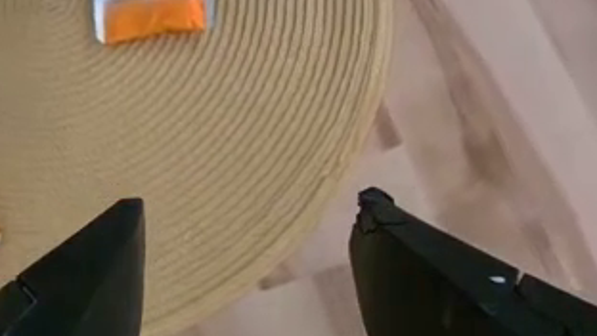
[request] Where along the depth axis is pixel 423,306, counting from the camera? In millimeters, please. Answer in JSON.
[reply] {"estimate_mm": 84}
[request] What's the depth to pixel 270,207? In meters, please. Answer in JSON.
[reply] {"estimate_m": 0.298}
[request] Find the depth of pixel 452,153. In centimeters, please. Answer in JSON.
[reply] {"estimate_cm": 30.9}
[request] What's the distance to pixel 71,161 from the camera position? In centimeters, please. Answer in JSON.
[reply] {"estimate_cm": 29.9}
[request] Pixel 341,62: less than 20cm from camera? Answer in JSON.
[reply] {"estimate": false}
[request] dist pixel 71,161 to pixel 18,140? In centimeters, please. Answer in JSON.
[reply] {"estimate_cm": 3.2}
